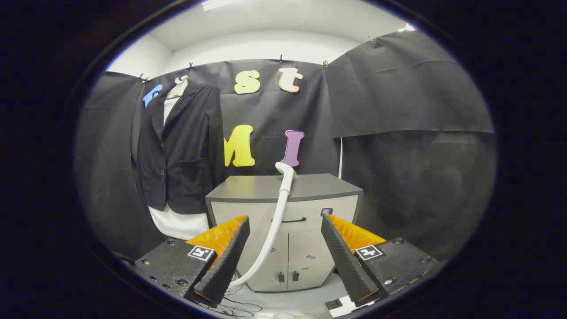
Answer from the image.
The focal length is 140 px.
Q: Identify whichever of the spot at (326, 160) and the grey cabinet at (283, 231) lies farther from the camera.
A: spot at (326, 160)
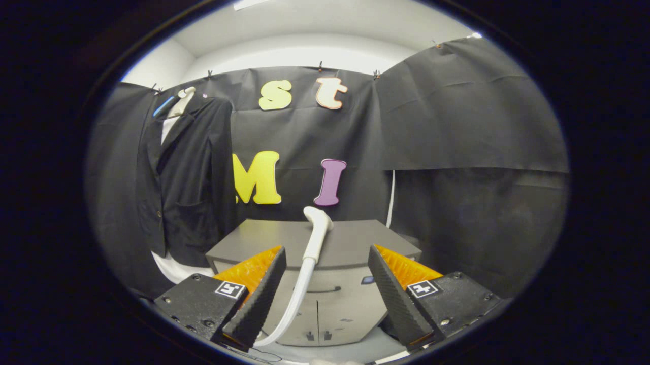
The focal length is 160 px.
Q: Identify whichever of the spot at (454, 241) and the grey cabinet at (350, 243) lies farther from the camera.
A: spot at (454, 241)
